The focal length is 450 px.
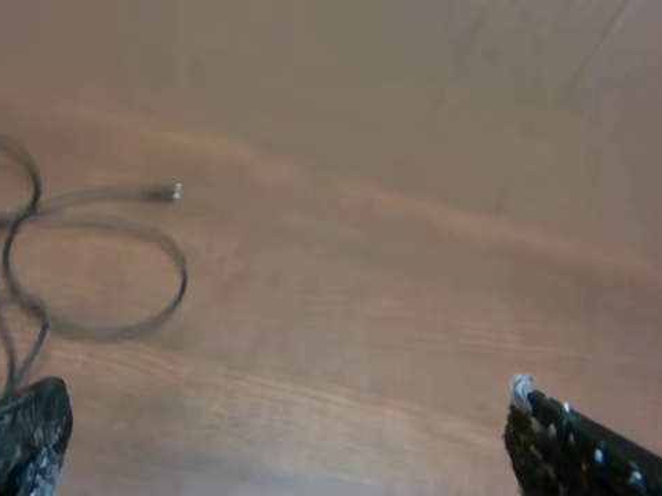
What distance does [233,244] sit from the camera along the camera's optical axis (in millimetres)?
451

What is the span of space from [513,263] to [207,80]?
0.463m

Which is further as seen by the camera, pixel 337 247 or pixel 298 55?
pixel 298 55

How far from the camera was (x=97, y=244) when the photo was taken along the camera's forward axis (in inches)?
15.41

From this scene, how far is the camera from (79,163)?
0.479m

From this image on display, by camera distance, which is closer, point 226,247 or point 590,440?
point 590,440

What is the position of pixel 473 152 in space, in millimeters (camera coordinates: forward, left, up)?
(636, -195, 133)

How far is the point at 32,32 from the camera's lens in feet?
1.781

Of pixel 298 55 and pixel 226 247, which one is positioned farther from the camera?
pixel 298 55

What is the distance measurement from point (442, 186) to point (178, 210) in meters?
0.383

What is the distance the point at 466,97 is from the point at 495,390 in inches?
14.66

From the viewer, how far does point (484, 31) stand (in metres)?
0.547

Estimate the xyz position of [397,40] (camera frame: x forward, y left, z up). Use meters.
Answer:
(0.552, -0.080, 0.253)

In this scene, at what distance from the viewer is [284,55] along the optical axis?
561 mm

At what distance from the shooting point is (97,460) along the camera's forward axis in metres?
0.256

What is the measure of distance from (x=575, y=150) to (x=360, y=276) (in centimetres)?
37.9

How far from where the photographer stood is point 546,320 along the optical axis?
513 millimetres

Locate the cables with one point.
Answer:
(59, 262)
